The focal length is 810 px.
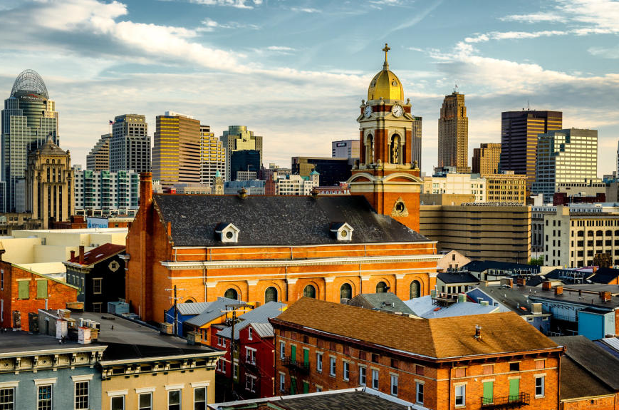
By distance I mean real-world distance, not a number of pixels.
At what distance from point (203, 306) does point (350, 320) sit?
24501 mm

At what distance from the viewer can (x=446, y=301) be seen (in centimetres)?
7090

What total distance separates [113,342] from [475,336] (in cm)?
2017

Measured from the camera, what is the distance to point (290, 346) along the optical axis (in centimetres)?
5543

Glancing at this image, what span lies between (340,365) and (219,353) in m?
10.6

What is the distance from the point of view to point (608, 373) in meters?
53.0

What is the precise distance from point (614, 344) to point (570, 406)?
1123 centimetres

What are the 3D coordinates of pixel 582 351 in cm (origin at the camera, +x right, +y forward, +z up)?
(1875, 5538, -1009)

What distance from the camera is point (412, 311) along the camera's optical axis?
71109 mm

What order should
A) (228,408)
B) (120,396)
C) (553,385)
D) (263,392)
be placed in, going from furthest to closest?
(263,392) → (553,385) → (120,396) → (228,408)

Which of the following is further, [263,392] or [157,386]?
[263,392]

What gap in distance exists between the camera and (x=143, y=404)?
40.4 metres

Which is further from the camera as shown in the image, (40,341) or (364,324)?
(364,324)

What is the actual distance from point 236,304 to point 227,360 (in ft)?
32.5

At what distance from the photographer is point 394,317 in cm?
4922

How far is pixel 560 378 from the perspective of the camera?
50406 mm

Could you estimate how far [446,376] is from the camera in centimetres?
4334

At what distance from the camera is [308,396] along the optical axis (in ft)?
113

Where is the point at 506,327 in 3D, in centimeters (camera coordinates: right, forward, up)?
(1183, 4834, -735)

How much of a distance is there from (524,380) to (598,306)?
105ft

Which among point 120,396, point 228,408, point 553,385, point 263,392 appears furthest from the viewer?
point 263,392

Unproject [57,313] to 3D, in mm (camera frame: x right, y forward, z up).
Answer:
(-14255, 45862, -6125)

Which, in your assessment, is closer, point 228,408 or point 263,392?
point 228,408
